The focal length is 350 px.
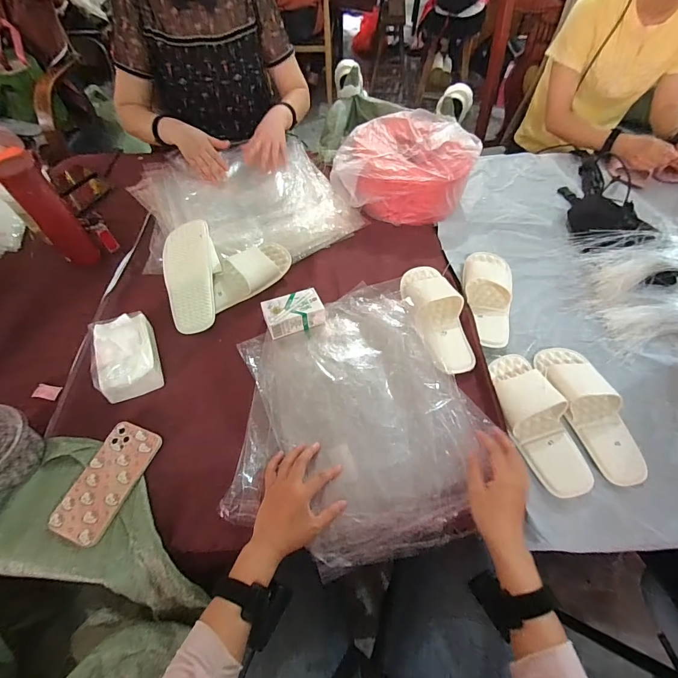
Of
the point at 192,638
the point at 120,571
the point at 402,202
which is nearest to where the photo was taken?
the point at 192,638

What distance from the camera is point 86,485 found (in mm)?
508

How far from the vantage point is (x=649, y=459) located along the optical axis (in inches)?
21.27

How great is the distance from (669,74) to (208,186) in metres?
1.25

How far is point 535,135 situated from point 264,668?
4.842ft

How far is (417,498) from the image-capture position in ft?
1.67

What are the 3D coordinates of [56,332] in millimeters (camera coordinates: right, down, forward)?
(-551, -12, 686)

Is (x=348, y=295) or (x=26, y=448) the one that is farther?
(x=348, y=295)

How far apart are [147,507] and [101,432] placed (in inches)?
5.84

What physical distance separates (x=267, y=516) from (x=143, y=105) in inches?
41.43

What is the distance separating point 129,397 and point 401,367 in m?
0.46

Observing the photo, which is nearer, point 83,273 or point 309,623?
point 309,623

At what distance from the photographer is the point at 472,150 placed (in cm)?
78.2

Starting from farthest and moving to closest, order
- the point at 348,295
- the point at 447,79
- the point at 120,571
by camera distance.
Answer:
the point at 447,79, the point at 348,295, the point at 120,571

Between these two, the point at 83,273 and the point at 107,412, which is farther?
the point at 83,273

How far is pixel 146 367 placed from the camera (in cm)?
56.2

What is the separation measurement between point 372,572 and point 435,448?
731 mm

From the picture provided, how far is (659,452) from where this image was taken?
0.54 metres

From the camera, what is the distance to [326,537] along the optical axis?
0.49 metres

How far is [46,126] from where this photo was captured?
4.192ft

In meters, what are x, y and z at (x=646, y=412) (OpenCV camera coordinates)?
(0.508, 0.122, 0.580)

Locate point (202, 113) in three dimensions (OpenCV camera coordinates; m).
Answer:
(-0.370, -0.608, 0.947)

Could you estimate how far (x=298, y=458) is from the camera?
0.52m
